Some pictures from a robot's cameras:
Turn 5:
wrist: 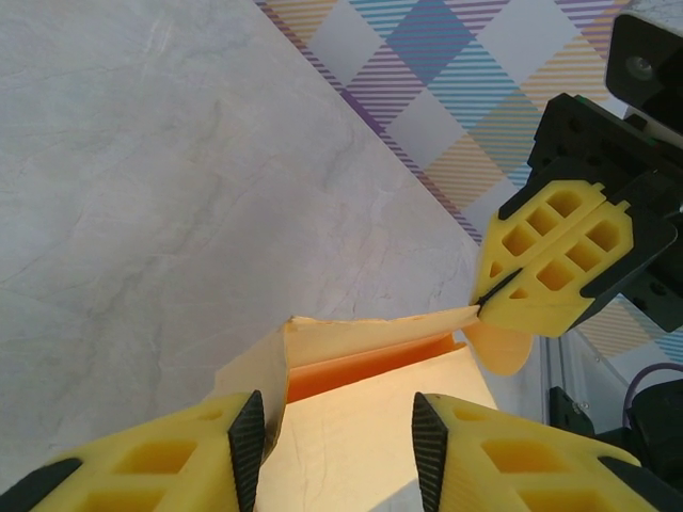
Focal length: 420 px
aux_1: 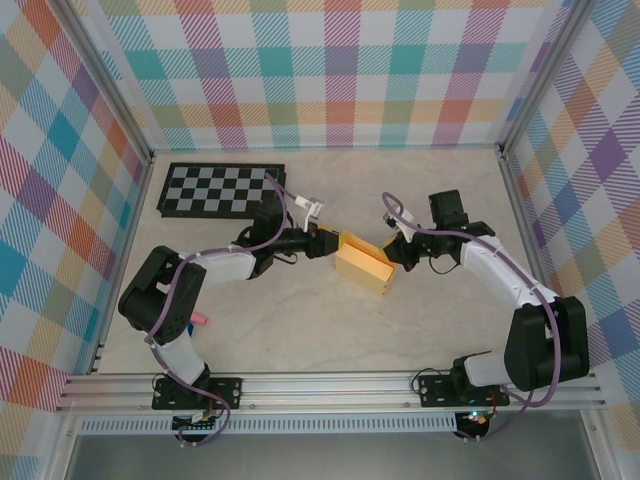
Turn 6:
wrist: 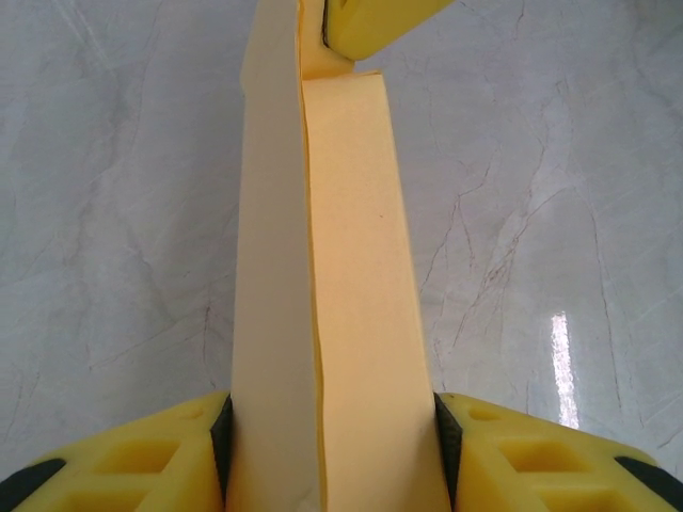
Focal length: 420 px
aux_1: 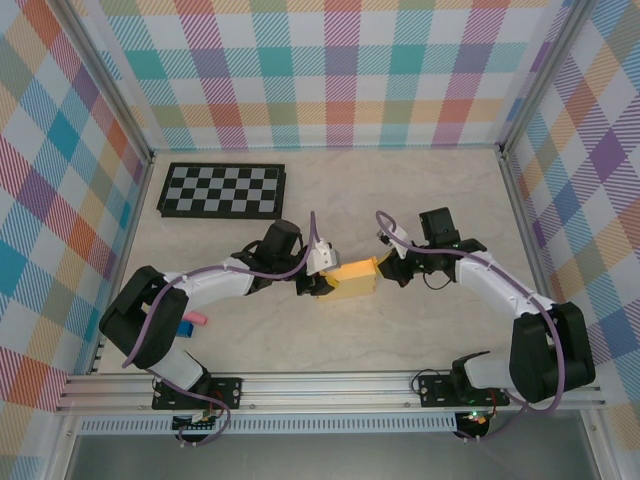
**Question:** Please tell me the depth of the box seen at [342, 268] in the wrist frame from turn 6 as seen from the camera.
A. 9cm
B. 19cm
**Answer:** A.

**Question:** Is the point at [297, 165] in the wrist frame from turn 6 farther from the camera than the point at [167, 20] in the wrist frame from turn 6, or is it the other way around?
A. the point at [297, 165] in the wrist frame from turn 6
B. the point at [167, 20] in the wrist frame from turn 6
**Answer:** B.

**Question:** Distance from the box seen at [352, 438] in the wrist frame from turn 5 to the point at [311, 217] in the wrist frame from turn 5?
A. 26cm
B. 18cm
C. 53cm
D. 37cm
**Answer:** A.

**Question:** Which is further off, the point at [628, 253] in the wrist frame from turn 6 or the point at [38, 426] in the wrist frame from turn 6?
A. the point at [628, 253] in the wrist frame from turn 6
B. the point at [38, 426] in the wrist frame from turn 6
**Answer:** A.

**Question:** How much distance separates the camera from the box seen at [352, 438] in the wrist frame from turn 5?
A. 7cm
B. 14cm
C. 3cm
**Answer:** B.

